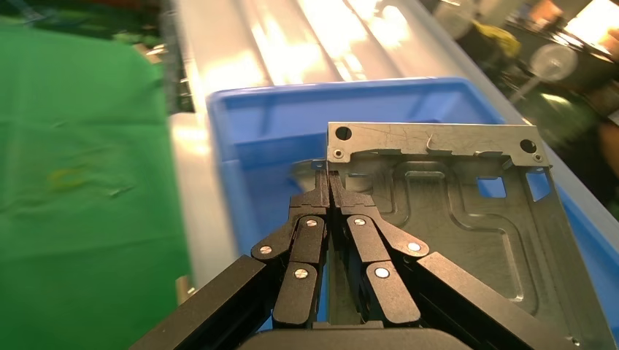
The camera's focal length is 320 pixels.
<question>What is the distance between the camera and the surface at [231, 114]? Tell me briefly.</question>
<answer>The surface at [231, 114] sits about 32.8 cm away.</answer>
<question>What is the distance between the camera and the surface at [33, 262]? Tell me briefly.</question>
<answer>The surface at [33, 262] sits about 45.4 cm away.</answer>
<question>What is the distance between the camera and the surface at [80, 197]? Tell me briefly.</question>
<answer>The surface at [80, 197] sits about 53.0 cm away.</answer>
